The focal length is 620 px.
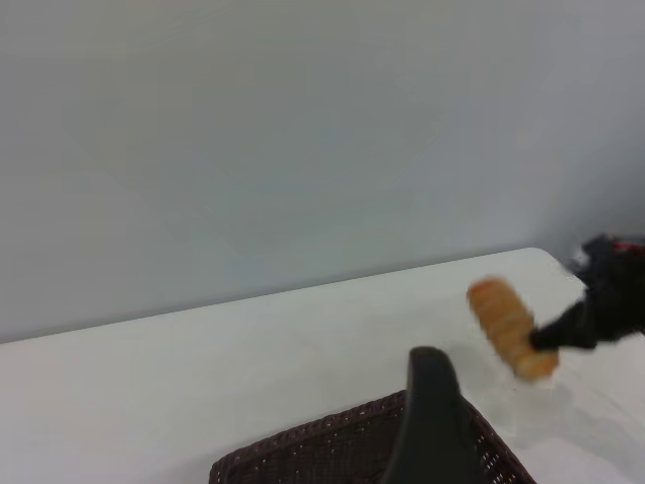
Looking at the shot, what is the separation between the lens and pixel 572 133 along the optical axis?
977mm

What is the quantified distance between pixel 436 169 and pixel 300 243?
227mm

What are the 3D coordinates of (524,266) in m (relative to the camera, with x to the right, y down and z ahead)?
(0.363, 0.044, 1.115)

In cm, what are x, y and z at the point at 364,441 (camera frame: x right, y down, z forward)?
(4.5, 21.2, 65.7)

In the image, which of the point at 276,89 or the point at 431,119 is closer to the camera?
the point at 276,89

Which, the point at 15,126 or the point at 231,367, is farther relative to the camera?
the point at 231,367

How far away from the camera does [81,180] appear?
0.697 metres

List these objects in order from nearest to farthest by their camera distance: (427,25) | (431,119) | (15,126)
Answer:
(15,126), (427,25), (431,119)

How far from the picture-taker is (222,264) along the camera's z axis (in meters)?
0.877

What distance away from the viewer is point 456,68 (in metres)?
0.796

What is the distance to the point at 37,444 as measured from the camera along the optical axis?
0.672m

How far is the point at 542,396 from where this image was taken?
848mm

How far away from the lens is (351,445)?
0.650 meters

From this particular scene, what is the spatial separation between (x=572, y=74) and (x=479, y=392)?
46.4 centimetres

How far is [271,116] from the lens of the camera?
73.5 centimetres

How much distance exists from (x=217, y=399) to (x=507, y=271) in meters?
0.578

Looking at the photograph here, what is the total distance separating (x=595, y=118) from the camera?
0.973 metres

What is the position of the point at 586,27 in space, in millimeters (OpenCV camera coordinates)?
(351, -285, 835)

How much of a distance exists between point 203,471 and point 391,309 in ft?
1.284

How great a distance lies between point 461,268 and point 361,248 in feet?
0.685

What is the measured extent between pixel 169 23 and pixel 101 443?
0.449 m

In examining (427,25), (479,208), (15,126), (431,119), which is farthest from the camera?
(479,208)

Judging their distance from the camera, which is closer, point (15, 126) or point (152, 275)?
point (15, 126)
